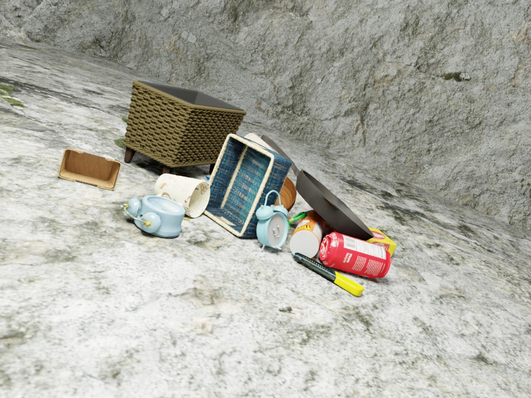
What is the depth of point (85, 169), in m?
1.020
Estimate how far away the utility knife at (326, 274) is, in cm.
102.0
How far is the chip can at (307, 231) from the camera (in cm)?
116.0
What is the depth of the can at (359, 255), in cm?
109.3
